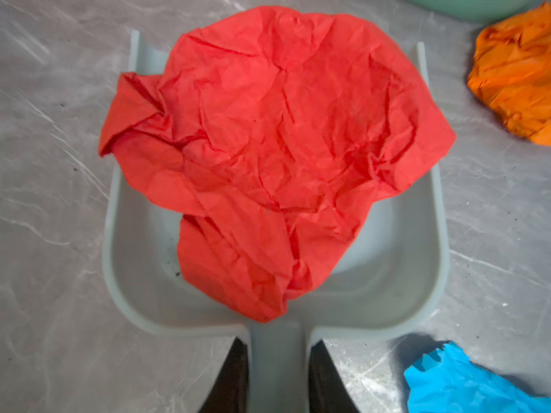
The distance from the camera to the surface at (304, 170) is 8.5 centimetres.
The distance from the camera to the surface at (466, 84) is 19.6 centimetres.
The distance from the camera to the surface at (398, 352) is 16.5 centimetres.
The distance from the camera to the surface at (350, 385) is 16.4 centimetres.
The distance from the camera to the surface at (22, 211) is 21.1 centimetres.
